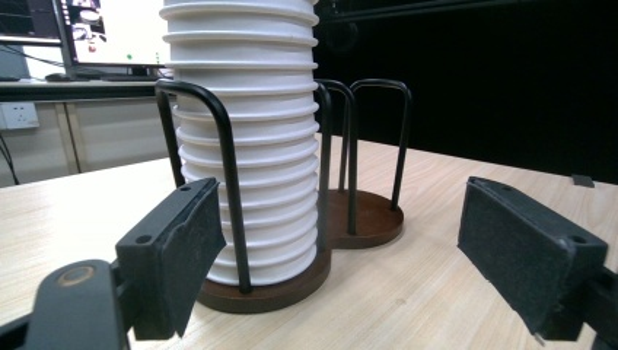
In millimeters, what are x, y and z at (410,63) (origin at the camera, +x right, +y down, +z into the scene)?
(382, -414, 1172)

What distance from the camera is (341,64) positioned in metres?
1.478

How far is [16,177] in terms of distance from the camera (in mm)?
1112

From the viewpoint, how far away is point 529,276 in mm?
70

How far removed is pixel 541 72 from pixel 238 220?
3.257ft

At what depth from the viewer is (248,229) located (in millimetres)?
180

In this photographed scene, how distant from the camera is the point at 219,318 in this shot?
18.1 cm

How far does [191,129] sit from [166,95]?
3.3 cm

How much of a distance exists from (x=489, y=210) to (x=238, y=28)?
12.8 cm

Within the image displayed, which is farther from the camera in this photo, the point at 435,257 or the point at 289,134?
the point at 435,257

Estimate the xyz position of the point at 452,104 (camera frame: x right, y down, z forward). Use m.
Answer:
(0.490, -0.237, 1.063)

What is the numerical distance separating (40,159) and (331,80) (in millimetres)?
1377

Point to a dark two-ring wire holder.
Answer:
(369, 219)

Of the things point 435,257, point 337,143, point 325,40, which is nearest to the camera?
point 435,257

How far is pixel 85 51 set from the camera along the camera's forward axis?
142.4cm

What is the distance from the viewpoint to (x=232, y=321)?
0.590 ft

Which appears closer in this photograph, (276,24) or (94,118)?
(276,24)

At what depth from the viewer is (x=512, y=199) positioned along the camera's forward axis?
0.264ft
